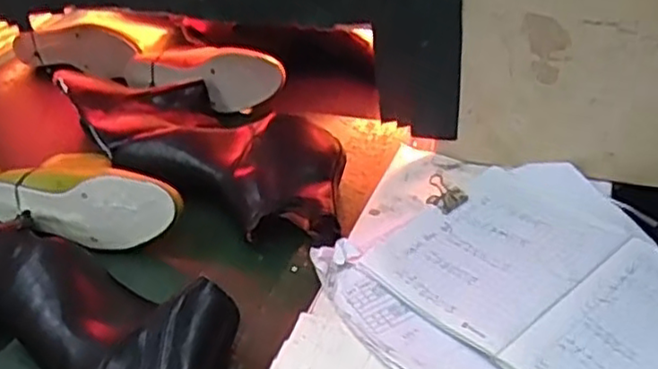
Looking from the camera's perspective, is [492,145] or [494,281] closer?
[494,281]

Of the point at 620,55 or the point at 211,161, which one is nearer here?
the point at 620,55

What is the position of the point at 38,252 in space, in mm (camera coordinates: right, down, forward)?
(-290, 68, 691)

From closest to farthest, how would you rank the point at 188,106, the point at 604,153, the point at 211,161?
1. the point at 604,153
2. the point at 211,161
3. the point at 188,106

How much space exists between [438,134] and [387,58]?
0.327 ft

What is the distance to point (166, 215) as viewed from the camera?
0.71 m

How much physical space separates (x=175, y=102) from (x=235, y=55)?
103mm

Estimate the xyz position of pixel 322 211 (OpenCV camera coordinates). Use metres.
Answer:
(-0.007, 0.028, 0.721)

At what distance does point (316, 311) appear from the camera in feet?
1.96

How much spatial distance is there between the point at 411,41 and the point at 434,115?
82mm

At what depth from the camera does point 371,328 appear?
577 millimetres

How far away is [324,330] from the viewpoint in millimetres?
578

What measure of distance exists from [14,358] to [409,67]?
46.7 centimetres

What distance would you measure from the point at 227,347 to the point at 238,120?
0.46 meters

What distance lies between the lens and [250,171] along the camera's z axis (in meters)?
0.73

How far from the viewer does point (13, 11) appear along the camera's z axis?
91.0 cm

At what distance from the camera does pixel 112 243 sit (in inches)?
28.82

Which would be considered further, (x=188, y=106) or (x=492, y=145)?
(x=188, y=106)

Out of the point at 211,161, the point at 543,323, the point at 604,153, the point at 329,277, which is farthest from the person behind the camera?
the point at 211,161

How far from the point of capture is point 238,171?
75.4cm

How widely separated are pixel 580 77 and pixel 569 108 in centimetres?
3.5

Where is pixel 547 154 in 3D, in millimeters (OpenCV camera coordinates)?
(227, -31, 720)

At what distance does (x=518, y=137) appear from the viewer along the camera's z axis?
718 mm
